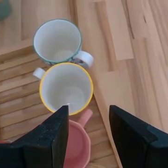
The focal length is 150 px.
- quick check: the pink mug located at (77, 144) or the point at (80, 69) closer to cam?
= point at (80, 69)
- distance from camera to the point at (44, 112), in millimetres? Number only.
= 336
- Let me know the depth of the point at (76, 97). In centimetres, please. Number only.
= 33.1
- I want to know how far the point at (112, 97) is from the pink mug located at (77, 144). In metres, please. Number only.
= 0.128
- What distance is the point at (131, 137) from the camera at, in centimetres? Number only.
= 7.4
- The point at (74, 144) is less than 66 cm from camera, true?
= yep
